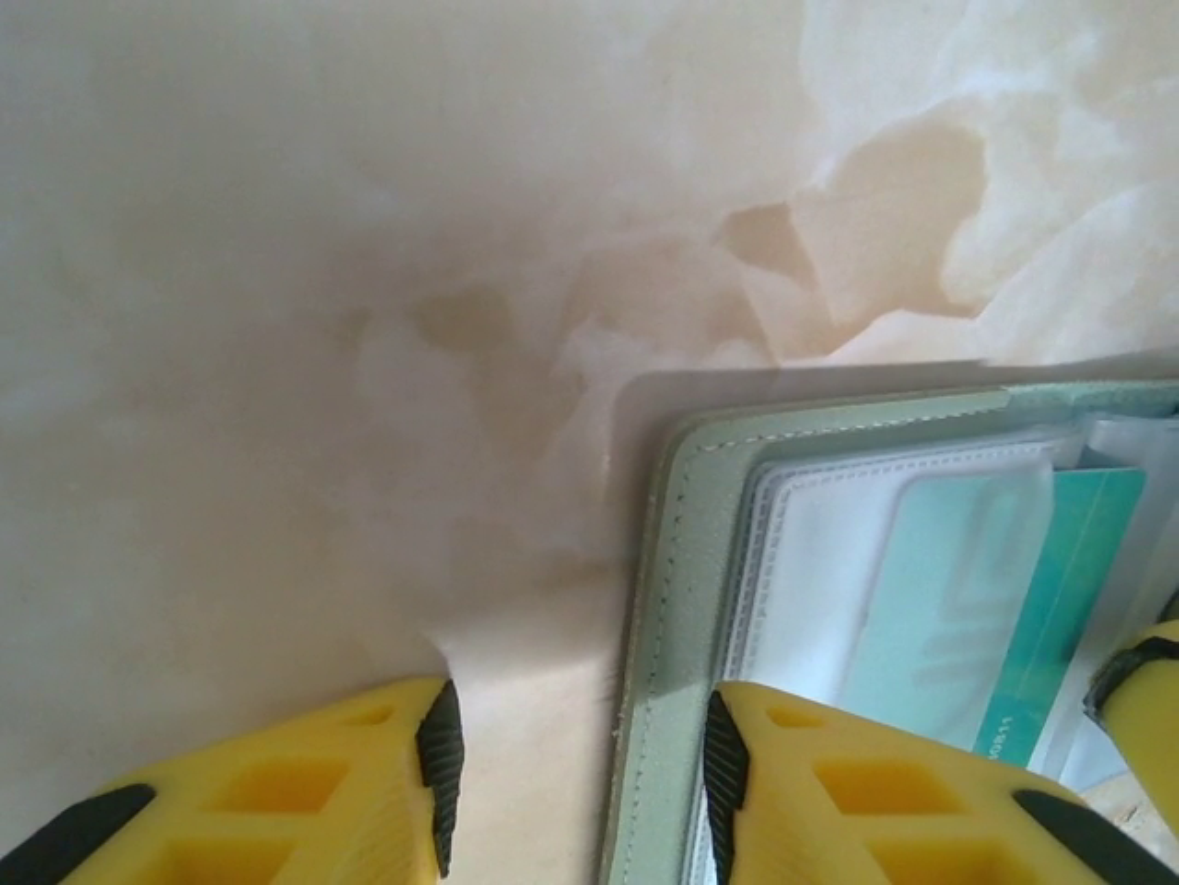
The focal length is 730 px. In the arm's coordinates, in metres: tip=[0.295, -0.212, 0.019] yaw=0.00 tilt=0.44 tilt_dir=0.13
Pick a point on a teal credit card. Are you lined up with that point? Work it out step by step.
Teal credit card: at (1095, 498)
Where the gripper would land: (563, 682)
Error right in the picture ~ 0.092 m
Error up in the picture ~ 0.014 m
Picture right, in the arm's axes = (cos(yaw), sin(yaw)) = (cos(0.00), sin(0.00)) = (1.000, 0.000)
Picture up, in the arm's axes = (-sin(yaw), cos(yaw)) = (0.000, 1.000)
Move = error right * picture right + error up * picture up = 0.092 * (1.000, 0.000) + 0.014 * (0.000, 1.000) = (0.092, 0.014) m
Target = tip + move = (0.295, -0.212) + (0.092, 0.014) = (0.387, -0.198) m
Length of the move = sqrt(0.092**2 + 0.014**2) = 0.093 m
Lined up (within 0.02 m)? 0.093 >= 0.02, so no
